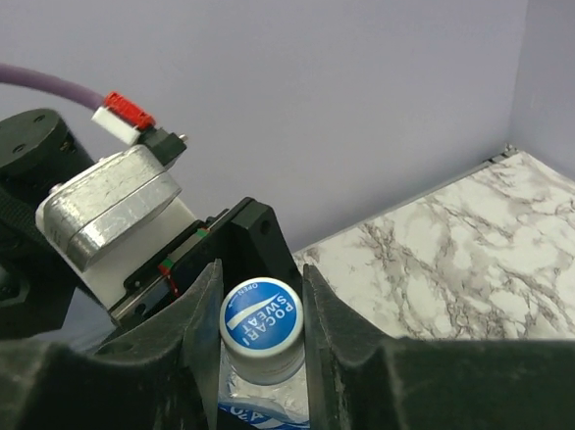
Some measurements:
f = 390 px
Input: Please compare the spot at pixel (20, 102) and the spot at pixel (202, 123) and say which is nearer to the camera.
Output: the spot at pixel (20, 102)
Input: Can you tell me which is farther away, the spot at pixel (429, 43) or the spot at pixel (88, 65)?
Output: the spot at pixel (429, 43)
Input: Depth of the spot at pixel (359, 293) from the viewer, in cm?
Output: ~65.6 centimetres
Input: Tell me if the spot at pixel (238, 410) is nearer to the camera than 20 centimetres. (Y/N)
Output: Y
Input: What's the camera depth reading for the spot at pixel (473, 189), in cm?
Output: ~74.6 centimetres
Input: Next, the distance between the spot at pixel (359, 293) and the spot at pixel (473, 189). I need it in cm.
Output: ~31.3 centimetres
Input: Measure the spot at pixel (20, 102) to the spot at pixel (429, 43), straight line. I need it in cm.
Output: ~59.0 centimetres
